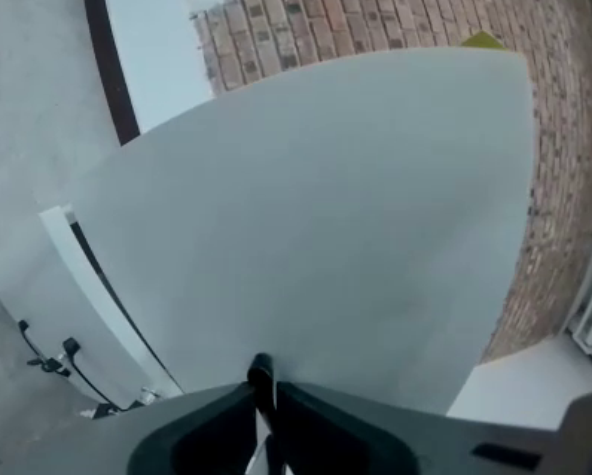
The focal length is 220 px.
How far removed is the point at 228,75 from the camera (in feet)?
2.120

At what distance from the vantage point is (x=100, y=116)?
55.1cm

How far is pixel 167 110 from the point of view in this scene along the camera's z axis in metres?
0.640

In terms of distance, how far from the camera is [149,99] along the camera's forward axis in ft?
2.014

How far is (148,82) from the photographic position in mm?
597

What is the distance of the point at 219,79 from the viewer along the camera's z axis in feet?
2.129

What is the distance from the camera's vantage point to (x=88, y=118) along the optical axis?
1.637ft
